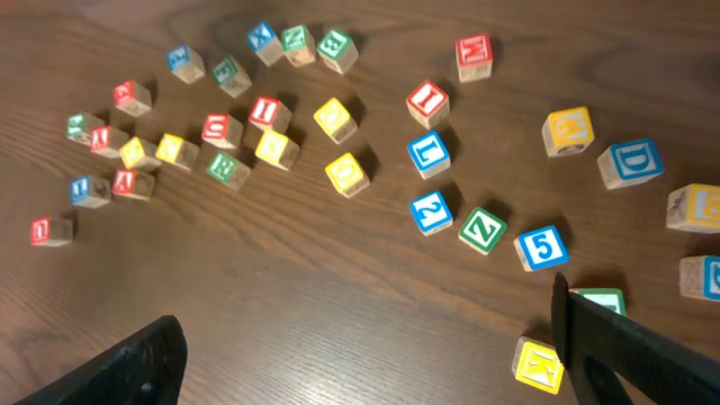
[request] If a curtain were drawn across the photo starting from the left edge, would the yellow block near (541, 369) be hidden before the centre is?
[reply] no
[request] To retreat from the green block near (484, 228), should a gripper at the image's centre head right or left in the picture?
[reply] left
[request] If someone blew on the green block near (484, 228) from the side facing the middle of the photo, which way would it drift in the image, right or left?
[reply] right
